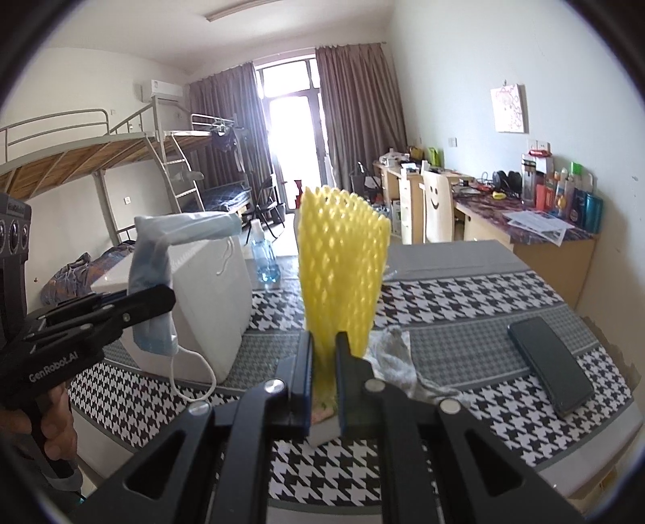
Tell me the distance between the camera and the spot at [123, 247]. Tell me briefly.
Close to 1.26 meters.

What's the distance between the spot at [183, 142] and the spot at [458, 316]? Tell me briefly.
Just about 3.10 meters.

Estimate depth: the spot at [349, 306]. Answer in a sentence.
I'd estimate 0.12 meters.

